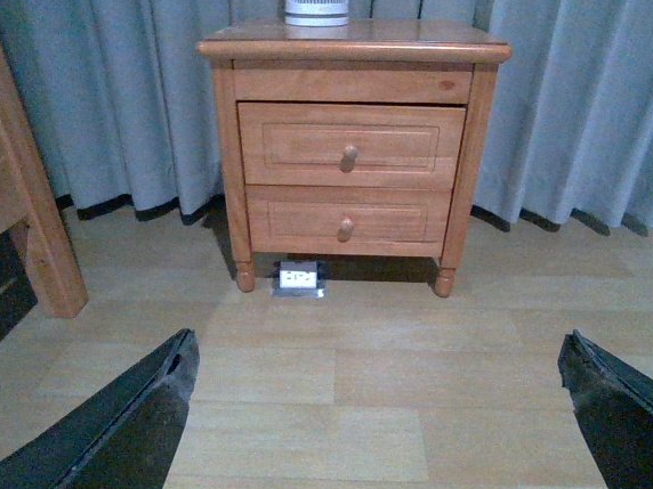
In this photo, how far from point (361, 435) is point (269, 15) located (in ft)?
2.649

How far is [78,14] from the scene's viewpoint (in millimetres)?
957

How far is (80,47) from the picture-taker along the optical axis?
97.6 centimetres

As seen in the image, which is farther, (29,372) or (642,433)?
(29,372)

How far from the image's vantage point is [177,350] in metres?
0.090

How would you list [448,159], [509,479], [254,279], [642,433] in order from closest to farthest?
[642,433] → [509,479] → [448,159] → [254,279]

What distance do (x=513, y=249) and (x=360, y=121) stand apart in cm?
60.2

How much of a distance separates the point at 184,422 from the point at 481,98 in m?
0.705

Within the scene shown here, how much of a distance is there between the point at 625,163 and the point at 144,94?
1.087 metres

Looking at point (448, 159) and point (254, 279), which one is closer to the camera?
point (448, 159)

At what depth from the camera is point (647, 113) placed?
941 millimetres

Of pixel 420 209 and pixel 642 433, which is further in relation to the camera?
pixel 420 209

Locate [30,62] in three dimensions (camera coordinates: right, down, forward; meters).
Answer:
(-0.609, -0.375, 0.950)

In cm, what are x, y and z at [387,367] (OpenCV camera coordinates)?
(10.6, 21.4, 78.4)

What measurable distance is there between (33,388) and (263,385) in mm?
369

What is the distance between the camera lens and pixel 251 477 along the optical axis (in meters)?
0.605

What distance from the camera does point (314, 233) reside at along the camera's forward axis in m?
0.838

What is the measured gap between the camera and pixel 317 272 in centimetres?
98.0

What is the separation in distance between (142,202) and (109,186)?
0.098 m

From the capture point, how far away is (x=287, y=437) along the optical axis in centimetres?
66.0

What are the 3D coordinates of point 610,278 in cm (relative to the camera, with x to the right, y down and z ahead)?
(65.0, 7.9, 102.1)

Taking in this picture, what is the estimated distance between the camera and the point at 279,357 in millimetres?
806

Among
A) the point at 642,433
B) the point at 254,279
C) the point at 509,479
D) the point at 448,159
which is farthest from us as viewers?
the point at 254,279
